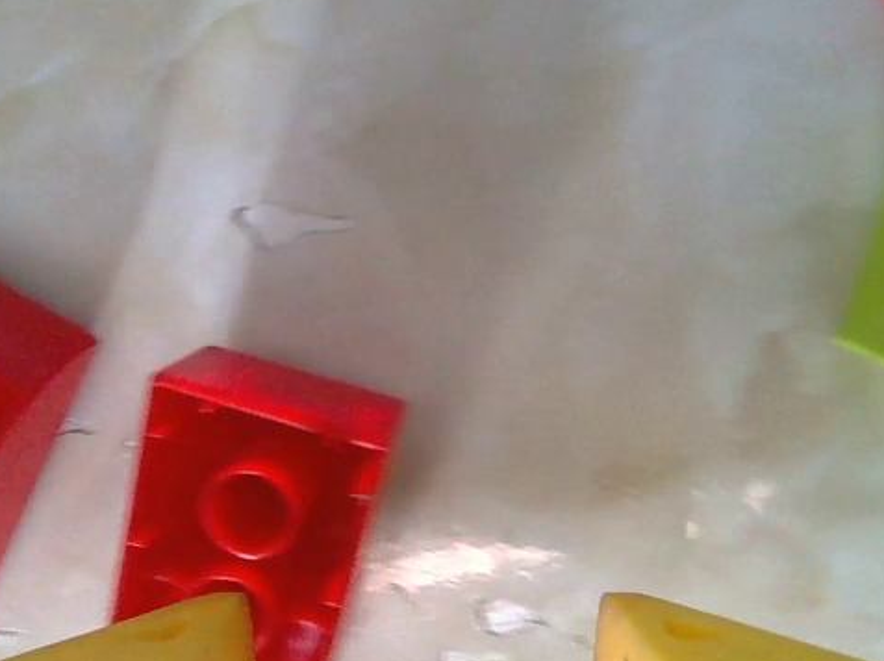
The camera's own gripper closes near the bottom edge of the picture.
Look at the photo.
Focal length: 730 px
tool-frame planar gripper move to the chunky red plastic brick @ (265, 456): left 21 mm, up 19 mm
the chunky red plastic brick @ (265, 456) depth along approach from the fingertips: 11 mm
